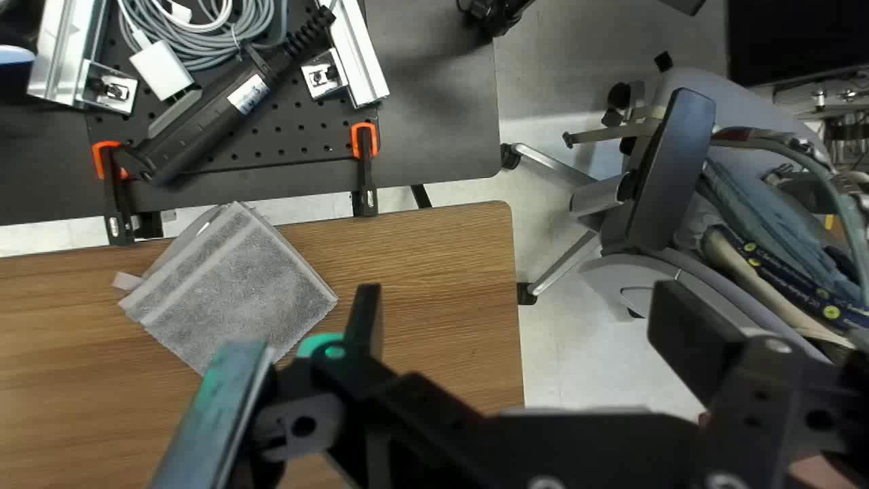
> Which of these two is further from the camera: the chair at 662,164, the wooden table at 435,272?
The chair is further away.
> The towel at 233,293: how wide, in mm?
Best guess: 180mm.
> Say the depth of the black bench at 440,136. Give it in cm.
The camera is 63cm from the black bench at 440,136.
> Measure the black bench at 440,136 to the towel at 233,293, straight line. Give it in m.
The distance is about 0.31m.
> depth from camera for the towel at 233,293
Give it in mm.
The camera is 560mm from the towel at 233,293.
